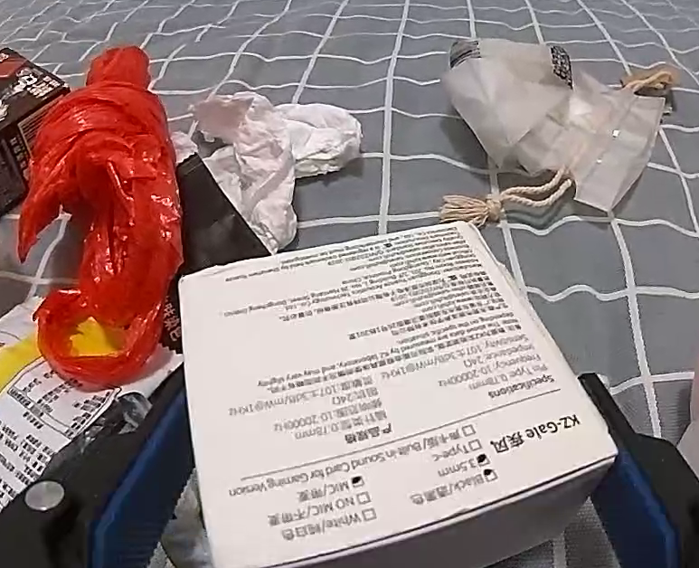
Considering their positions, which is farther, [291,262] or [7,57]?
[7,57]

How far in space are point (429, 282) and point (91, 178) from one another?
0.130 meters

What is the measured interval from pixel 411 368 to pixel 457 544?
0.033 meters

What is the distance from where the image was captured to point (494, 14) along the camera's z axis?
37.6 centimetres

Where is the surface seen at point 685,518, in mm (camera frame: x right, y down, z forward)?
(49, 36, 67)

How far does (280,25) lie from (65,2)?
317 mm

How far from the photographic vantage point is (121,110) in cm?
19.6

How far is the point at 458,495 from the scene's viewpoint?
0.266ft

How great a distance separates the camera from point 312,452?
88mm

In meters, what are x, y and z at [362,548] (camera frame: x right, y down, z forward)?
(0.001, 0.040, 0.077)

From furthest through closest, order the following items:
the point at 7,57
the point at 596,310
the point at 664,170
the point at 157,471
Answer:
the point at 7,57, the point at 664,170, the point at 596,310, the point at 157,471

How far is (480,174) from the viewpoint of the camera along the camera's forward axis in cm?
23.2

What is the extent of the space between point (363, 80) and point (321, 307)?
0.715 ft

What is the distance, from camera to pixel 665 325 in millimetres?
176

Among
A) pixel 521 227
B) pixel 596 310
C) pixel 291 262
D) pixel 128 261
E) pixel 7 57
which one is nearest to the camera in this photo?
pixel 291 262

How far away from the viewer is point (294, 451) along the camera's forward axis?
0.289 feet

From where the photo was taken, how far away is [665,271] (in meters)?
0.191

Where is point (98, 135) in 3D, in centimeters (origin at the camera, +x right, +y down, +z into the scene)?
(-8.9, -5.0, 17.7)

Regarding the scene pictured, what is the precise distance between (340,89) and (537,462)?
24.6 centimetres

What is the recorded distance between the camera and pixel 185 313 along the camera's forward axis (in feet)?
0.363

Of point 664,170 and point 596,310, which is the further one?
point 664,170

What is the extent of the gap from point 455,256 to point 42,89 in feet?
0.750

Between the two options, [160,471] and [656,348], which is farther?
[656,348]
